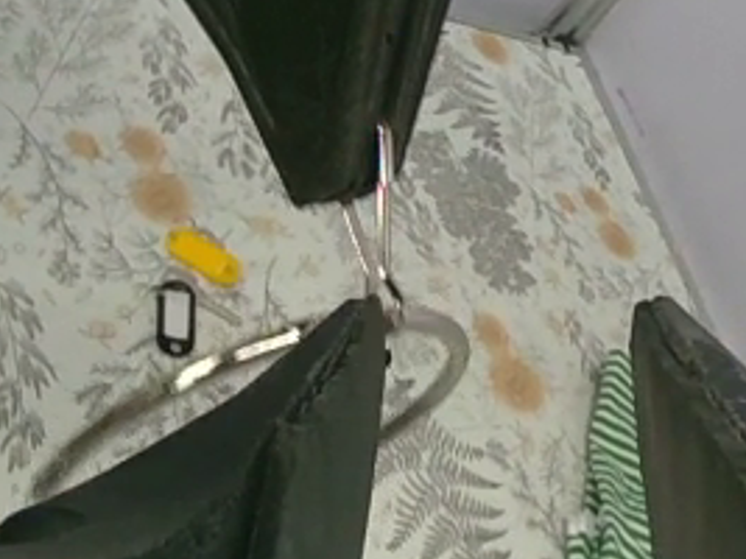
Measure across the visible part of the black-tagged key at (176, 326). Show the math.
Physical size ≈ 4.7 cm
Edges: (176, 280), (176, 359)
Size in the image = 359 - 280 = 79 px
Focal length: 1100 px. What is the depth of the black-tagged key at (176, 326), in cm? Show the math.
Distance = focal length · physical size / size in the image = 1100 · 4.7 / 79 = 65.4 cm
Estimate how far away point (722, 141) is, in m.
0.976
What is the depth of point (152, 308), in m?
0.609
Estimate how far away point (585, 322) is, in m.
0.834
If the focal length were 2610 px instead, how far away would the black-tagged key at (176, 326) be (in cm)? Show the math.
Distance = focal length · physical size / size in the image = 2610 · 4.7 / 79 = 155.3 cm
